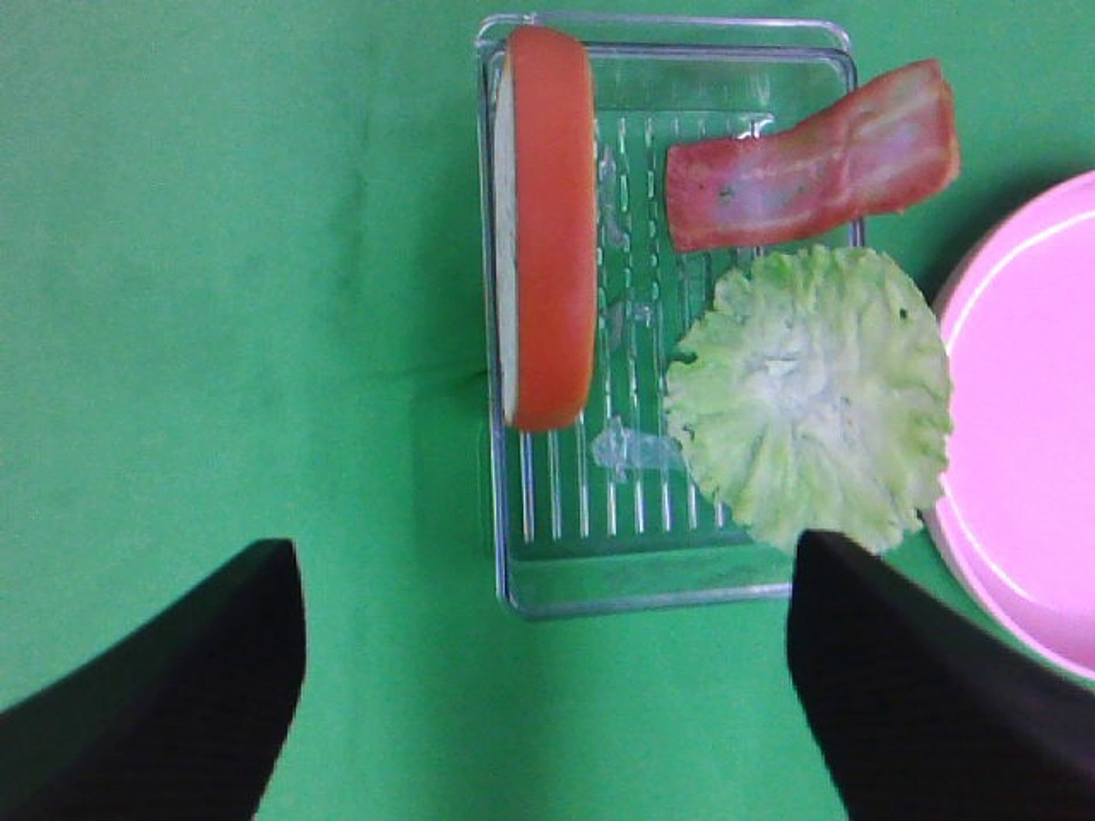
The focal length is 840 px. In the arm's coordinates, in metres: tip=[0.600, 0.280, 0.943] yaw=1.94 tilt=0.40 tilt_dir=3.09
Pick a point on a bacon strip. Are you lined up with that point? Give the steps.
Bacon strip: at (876, 153)
Going straight down, the gripper lands at: (439, 453)
Error right in the image: about 0.142 m
Error up in the image: about 0.108 m
Image right, in the arm's axes = (cos(yaw), sin(yaw)) = (cos(1.94), sin(1.94)) = (-0.361, 0.933)
Image up, in the arm's axes = (-sin(yaw), cos(yaw)) = (-0.933, -0.361)
Move = error right * image right + error up * image up = 0.142 * (-0.361, 0.933) + 0.108 * (-0.933, -0.361) = (-0.152, 0.093) m
Goal = tip + move = (0.600, 0.280) + (-0.152, 0.093) = (0.448, 0.373) m
Distance to move = sqrt((-0.152)^2 + 0.093^2) = 0.178 m
Lined up (within 0.02 m)? 0.178 >= 0.02, so no
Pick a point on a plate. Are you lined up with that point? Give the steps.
Plate: at (1010, 522)
Going straight down, the gripper lands at: (439, 453)
Error right in the image: about 0.233 m
Error up in the image: about -0.026 m
Image right, in the arm's axes = (cos(yaw), sin(yaw)) = (cos(1.94), sin(1.94)) = (-0.361, 0.933)
Image up, in the arm's axes = (-sin(yaw), cos(yaw)) = (-0.933, -0.361)
Move = error right * image right + error up * image up = 0.233 * (-0.361, 0.933) + (-0.026) * (-0.933, -0.361) = (-0.060, 0.227) m
Goal = tip + move = (0.600, 0.280) + (-0.060, 0.227) = (0.540, 0.507) m
Distance to move = sqrt((-0.060)^2 + 0.227^2) = 0.235 m
Lined up (within 0.02 m)? 0.235 >= 0.02, so no
